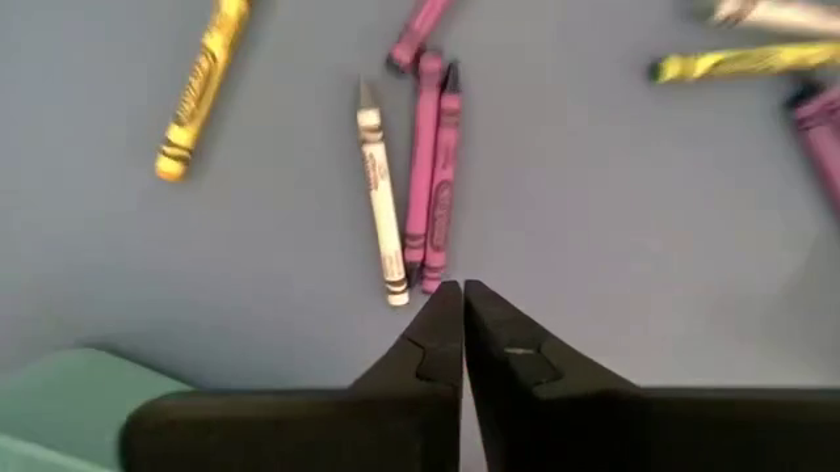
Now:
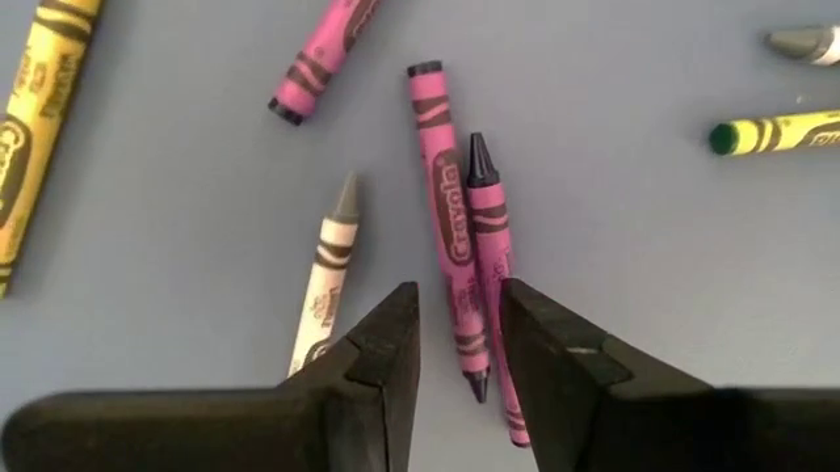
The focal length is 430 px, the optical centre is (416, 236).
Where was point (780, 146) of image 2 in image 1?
[695, 74]
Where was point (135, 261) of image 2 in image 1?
[266, 151]
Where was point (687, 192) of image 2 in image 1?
[634, 108]
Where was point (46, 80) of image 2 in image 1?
[229, 24]
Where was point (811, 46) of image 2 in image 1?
[710, 8]
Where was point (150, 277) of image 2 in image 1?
[275, 162]
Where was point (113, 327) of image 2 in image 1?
[248, 198]
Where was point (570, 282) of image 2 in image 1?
[556, 172]
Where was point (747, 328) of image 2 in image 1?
[682, 210]
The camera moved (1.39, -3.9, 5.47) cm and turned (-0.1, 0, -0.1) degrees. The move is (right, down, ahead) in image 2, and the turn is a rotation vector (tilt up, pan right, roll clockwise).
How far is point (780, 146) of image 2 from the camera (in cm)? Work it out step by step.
In image 1: (695, 74)
Lens distortion: small
Corrected for the turn = (695, 74) rotated by (0.1, 0, 0.1) degrees = (695, 74)
Parallax in x = 695 - 780 = -85 px
Pixels from centre = 695 - 416 = 279 px
Depth = (focal length · move right - pixels from centre · move ahead) / parallax = (430 · 1.39 - 279 · 5.47) / (-85) = (597.7 - 1526.13) / (-85) = -928.43 / (-85) = 10.9 cm
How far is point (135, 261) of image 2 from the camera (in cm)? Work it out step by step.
In image 1: (266, 151)
Lens distortion: small
Corrected for the turn = (266, 151) rotated by (0.1, 0, 0.1) degrees = (266, 150)
Parallax in x = 266 - 135 = 131 px
Pixels from centre = 266 - 416 = -150 px
Depth = (focal length · move right - pixels from centre · move ahead) / parallax = (430 · 1.39 - (-150) · 5.47) / 131 = (597.7 - (-820.5)) / 131 = 1418.2 / 131 = 10.8 cm
